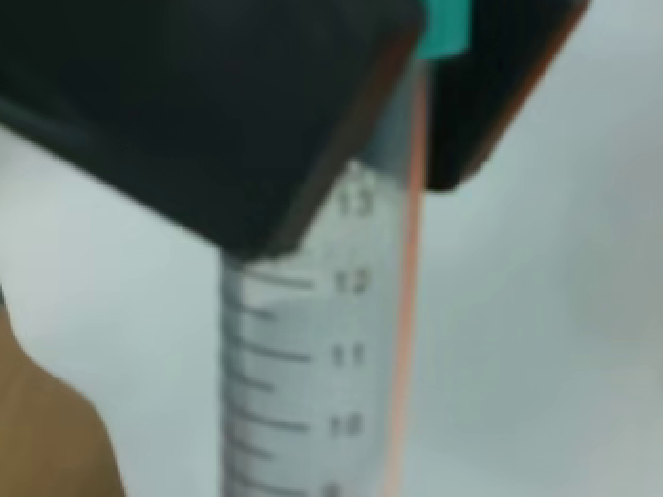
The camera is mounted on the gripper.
1. How far does the camera sit from the graduated tube at (x=310, y=448)? Reply in plain English.
0.099 m from the camera.
2. Is the separation between the spot at pixel (x=455, y=406) and the camera under 0.3 m? Return a boolean.
false
3. The spot at pixel (x=423, y=417) is how far from the camera? Reply in plain English.
0.371 m or so.
4. Not the pixel distance, the real one: how far is the spot at pixel (x=428, y=408) from the graduated tube at (x=310, y=448)? Reply in plain English.
0.276 m
5. distance from camera to the spot at pixel (x=299, y=463)? Reply in plain English.
Looks like 0.100 m.
6. Depth to the spot at pixel (x=262, y=373), please. Reply in plain English.
Somewhere near 0.098 m.
